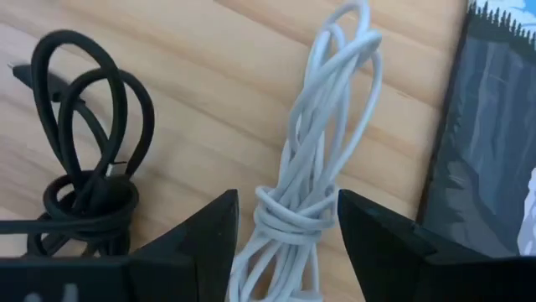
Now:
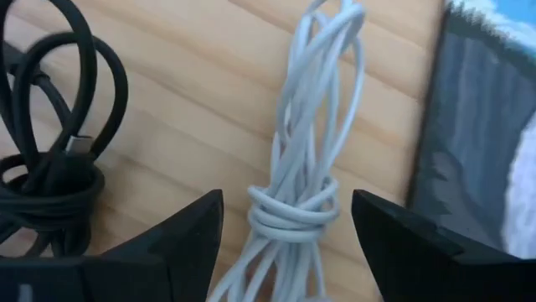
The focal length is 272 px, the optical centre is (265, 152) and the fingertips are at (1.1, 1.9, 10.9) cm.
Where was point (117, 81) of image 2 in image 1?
[145, 111]
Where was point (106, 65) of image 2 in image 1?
[134, 96]
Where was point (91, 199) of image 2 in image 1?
[129, 212]
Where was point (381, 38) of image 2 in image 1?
[399, 44]
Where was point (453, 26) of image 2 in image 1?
[475, 29]
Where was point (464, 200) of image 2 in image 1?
[479, 208]
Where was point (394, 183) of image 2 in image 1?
[408, 191]
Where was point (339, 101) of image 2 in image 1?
[349, 116]
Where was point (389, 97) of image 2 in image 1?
[406, 106]
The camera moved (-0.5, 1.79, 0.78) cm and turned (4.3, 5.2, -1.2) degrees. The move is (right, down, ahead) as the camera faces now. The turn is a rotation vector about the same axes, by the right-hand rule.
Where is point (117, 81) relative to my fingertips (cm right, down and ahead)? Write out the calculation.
Same point in image 1: (145, 111)
Lens distortion: small
Corrected for the turn = (145, 111) rotated by (-4.3, -5.2, 1.2) degrees = (116, 127)
Disparity in y = 127 − 81 = 46 px
Pixels from centre = 127 − 152 = -25 px
Depth = (focal length × move down − pixels from centre × move ahead) ÷ disparity = (272 × 1.79 − (-25) × 0.78) ÷ 46 = (486.88 − (-19.5)) ÷ 46 = 506.38 ÷ 46 = 11.0 cm
Right of the camera = (x − centre x) × depth ÷ focal length = (117 − 265) × 11.0 ÷ 272 = -6.0 cm
Down from the camera = (y − centre y) × depth ÷ focal length = (81 − 152) × 11.0 ÷ 272 = -2.9 cm
Offset = (right, down, depth) − fingertips = (-6.0, -2.9, 11.0) − (1.1, 1.9, 10.9) = (-7.1, -4.8, 0.1) cm
Between the fingers? no
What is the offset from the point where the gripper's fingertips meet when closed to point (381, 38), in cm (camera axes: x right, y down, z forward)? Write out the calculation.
Same point in image 1: (399, 44)
Lens distortion: small
Corrected for the turn = (399, 44) rotated by (-4.3, -5.2, 1.2) degrees = (368, 73)
Disparity in y = 73 − 38 = 35 px
Pixels from centre = 73 − 152 = -79 px
Depth = (focal length × move down − pixels from centre × move ahead) ÷ disparity = (272 × 1.79 − (-79) × 0.78) ÷ 35 = (486.88 − (-61.62)) ÷ 35 = 548.5 ÷ 35 = 15.7 cm
Right of the camera = (x − centre x) × depth ÷ focal length = (381 − 265) × 15.7 ÷ 272 = 6.7 cm
Down from the camera = (y − centre y) × depth ÷ focal length = (38 − 152) × 15.7 ÷ 272 = -6.6 cm
Offset = (right, down, depth) − fingertips = (6.7, -6.6, 15.7) − (1.1, 1.9, 10.9) = (5.6, -8.5, 4.8) cm
Between the fingers? no
